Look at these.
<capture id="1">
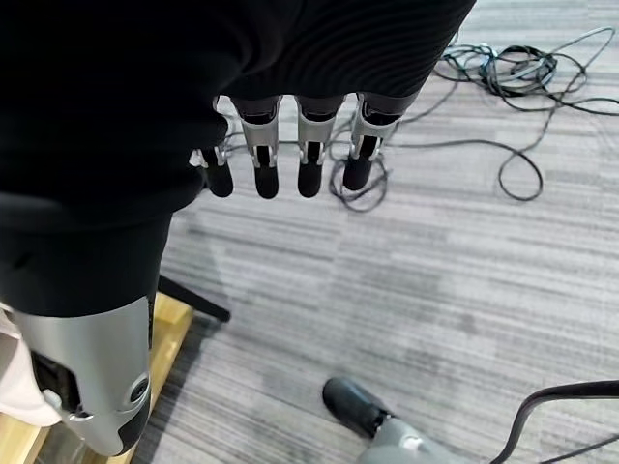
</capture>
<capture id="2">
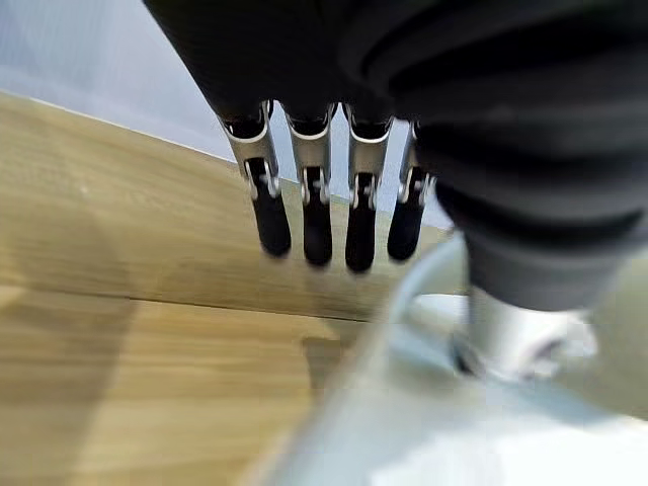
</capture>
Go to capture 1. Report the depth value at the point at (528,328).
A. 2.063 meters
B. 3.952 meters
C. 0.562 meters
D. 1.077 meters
C

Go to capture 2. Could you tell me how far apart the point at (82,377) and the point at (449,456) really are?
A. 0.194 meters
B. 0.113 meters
A

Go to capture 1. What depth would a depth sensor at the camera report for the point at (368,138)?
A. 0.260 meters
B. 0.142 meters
B

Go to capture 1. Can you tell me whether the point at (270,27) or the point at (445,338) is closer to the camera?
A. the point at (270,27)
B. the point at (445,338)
A

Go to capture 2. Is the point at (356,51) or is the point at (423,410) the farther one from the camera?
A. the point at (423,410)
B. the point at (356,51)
A

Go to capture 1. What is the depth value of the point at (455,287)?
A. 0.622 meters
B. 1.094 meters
A

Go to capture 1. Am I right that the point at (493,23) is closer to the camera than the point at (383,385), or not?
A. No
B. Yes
A

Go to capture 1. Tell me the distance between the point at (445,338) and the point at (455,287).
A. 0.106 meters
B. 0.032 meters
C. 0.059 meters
A

